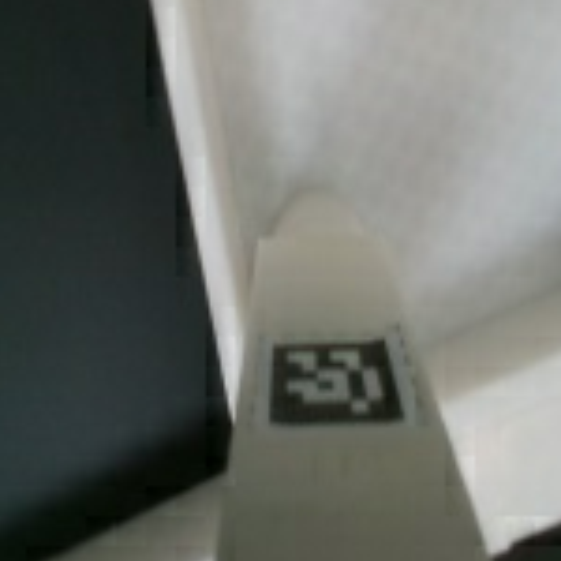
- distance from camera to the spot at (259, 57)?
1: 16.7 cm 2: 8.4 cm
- 1: 16.7 cm
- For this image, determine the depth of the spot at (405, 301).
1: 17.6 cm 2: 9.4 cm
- 1: 17.6 cm
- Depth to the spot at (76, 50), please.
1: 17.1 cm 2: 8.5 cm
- 1: 17.1 cm
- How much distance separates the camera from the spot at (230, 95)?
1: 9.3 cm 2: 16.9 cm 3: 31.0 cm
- 2: 16.9 cm
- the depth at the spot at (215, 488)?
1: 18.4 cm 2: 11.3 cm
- 1: 18.4 cm
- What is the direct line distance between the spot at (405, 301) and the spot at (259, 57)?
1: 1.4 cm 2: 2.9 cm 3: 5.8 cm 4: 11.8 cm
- 3: 5.8 cm
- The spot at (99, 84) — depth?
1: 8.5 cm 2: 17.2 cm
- 2: 17.2 cm
